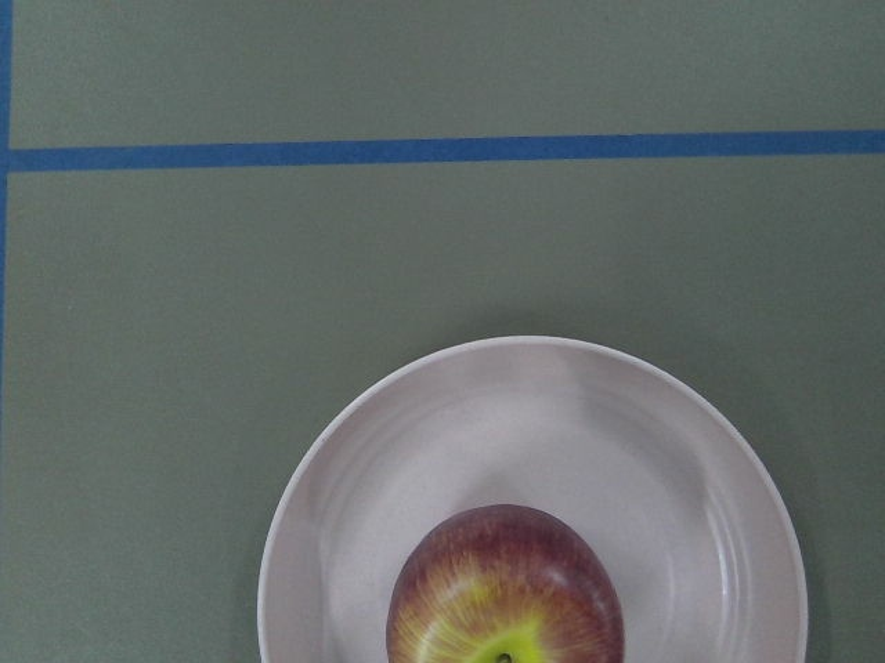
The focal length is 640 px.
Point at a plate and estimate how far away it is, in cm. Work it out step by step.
Position in the image: (570, 428)
Endpoints: (281, 500), (781, 500)
Size in pixels = 781 − 281 = 500 px
True size ≈ 18.4 cm
Distance = focal length × true size / size in pixels = 640 × 18.4 / 500 = 23.6 cm
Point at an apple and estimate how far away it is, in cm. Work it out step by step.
Position in the image: (502, 586)
Endpoints: (396, 583), (611, 583)
Size in pixels = 611 − 396 = 215 px
True size ≈ 6.8 cm
Distance = focal length × true size / size in pixels = 640 × 6.8 / 215 = 20.2 cm
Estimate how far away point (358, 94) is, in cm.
27.4
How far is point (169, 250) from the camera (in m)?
0.27
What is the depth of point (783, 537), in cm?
23.6
